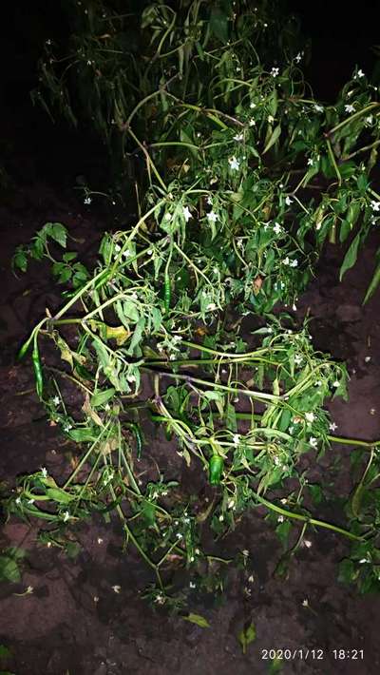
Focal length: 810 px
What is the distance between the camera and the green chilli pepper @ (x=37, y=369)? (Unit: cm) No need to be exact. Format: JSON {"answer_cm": 106}
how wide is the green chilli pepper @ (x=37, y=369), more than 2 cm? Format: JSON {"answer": false}
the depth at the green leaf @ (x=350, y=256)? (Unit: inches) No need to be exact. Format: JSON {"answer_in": 42}
